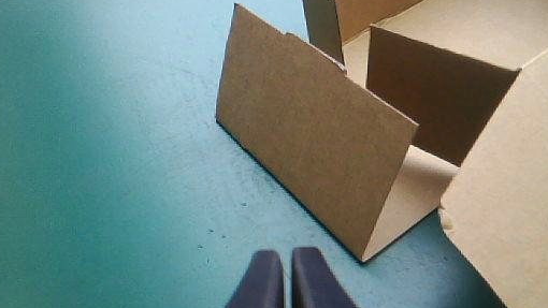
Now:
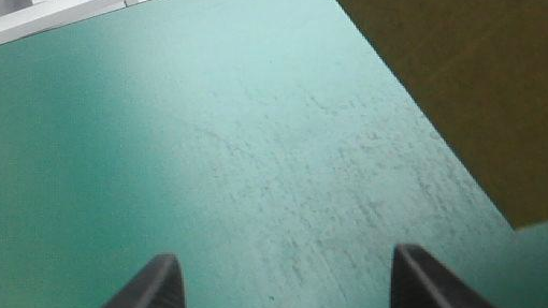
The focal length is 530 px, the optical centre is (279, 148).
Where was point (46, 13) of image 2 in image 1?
hidden
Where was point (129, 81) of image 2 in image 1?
[105, 29]
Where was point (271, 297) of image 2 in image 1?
[243, 204]
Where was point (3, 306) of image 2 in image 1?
out of view
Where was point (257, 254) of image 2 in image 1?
[230, 170]
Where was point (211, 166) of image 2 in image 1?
[185, 98]
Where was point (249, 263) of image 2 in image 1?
[223, 177]
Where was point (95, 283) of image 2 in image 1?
[73, 201]
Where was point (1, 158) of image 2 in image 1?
out of view
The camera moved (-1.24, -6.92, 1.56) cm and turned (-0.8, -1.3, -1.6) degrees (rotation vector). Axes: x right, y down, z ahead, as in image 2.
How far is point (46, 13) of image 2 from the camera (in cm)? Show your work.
In image 1: hidden, so can't triangulate
Depth: about 198.4 cm
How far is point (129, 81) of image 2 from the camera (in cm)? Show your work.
In image 1: (105, 29)
Lens distortion: small
Without the rotation = (105, 29) rotated by (0.8, 1.3, 1.6) degrees = (121, 17)
Disparity in y = 17 - 81 = -64 px
Pixels from centre = 17 - 148 = -131 px
Depth = (focal length * move down - pixels from centre * move ahead) / disparity = (530 * (-6.92) - (-131) * 1.56) / (-64) = (-3667.6 - (-204.36)) / (-64) = -3463.24 / (-64) = 54.1 cm
